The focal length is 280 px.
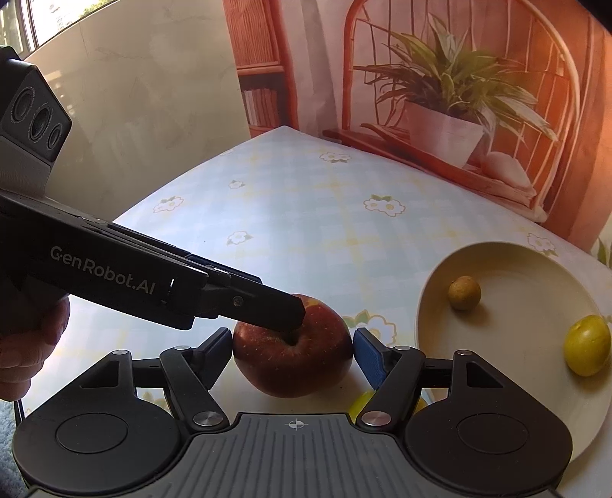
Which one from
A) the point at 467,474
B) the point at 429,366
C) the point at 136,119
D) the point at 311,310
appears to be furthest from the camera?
the point at 136,119

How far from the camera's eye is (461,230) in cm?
26.4

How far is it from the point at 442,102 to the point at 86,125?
1062 mm

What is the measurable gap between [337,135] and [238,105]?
478 mm

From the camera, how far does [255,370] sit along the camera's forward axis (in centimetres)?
11.9

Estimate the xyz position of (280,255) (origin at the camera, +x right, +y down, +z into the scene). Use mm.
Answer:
(-10, -11, 265)

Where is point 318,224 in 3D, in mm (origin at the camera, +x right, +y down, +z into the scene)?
(28, -43, 291)

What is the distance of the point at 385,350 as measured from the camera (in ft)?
0.324

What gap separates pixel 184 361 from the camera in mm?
84

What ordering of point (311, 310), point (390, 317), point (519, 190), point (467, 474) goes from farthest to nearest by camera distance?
point (519, 190) > point (390, 317) > point (311, 310) > point (467, 474)

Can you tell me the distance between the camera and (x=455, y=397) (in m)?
0.059

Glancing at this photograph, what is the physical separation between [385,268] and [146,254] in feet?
0.680

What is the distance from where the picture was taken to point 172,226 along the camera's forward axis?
0.323 metres

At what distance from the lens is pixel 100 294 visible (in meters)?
0.068

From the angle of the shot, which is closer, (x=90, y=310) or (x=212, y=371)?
(x=212, y=371)

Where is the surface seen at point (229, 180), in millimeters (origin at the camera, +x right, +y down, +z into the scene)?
(-87, -122, 383)

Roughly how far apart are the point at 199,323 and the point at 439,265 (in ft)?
0.639

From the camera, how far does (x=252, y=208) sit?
1.062ft

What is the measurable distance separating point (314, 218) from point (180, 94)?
813 millimetres

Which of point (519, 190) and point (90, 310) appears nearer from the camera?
point (90, 310)

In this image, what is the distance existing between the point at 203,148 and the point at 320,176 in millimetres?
747

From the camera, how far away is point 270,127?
664mm

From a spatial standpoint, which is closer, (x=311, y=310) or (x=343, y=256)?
(x=311, y=310)
